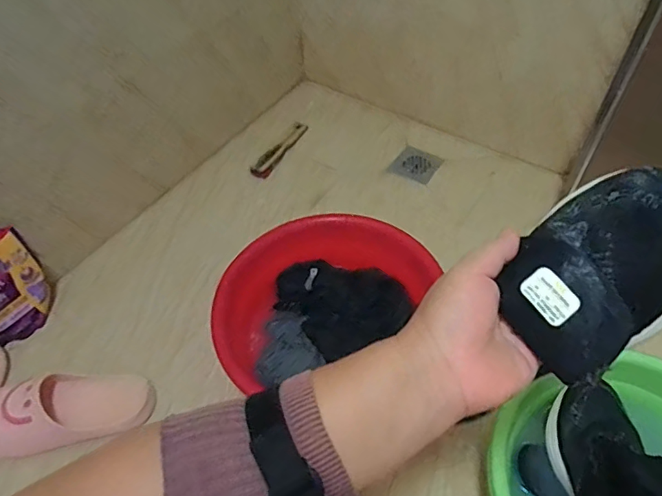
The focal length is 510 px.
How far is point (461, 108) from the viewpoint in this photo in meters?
1.14

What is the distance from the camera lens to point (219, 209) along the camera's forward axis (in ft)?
3.59

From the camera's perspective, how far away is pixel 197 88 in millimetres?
1112

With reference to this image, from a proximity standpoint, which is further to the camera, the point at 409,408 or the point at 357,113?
the point at 357,113

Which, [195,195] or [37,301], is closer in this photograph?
[37,301]

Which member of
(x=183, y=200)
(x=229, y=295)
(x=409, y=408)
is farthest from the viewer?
(x=183, y=200)

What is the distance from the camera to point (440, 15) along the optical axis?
3.366 feet

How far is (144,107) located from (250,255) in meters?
0.41

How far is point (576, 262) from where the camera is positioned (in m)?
0.32

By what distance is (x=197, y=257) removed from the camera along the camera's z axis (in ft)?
3.43

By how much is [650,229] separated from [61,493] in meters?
0.37

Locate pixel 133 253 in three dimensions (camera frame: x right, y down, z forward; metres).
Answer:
(-0.394, 0.011, 1.048)

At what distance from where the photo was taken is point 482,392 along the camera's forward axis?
28.7cm

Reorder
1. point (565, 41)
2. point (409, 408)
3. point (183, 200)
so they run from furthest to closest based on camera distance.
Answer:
point (183, 200) > point (565, 41) > point (409, 408)

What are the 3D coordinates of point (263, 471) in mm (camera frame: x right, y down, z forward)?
(-35, 116, 270)

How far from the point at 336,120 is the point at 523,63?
46.5cm

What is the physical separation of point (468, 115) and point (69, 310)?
917 mm

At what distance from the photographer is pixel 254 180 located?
44.65 inches

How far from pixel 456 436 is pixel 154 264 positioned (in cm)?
65.4

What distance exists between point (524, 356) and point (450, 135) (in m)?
0.95

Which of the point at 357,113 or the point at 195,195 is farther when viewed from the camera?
the point at 357,113

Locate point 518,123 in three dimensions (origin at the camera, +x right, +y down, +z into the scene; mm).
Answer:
(411, -274, 1092)

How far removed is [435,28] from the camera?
41.23 inches
